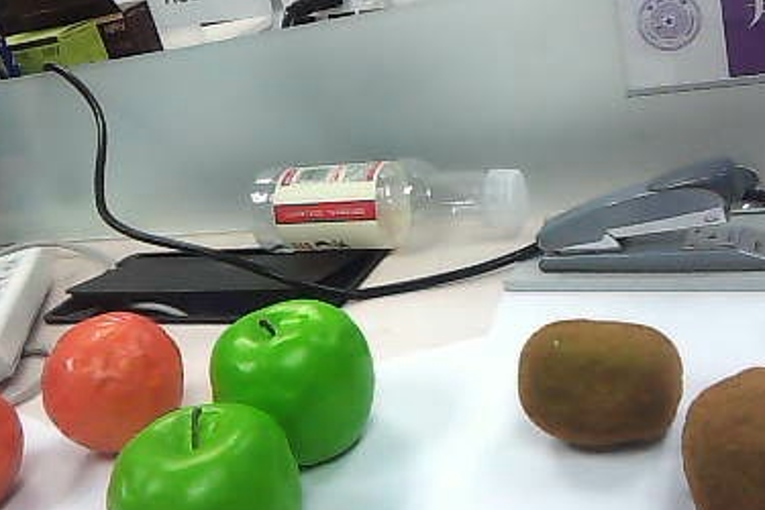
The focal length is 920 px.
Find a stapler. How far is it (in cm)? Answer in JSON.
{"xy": [666, 225], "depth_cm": 52.8}
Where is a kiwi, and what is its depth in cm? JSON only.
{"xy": [598, 380], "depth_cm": 39.1}
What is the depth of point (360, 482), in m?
0.438
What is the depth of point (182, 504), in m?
0.359
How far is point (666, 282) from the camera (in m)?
0.527
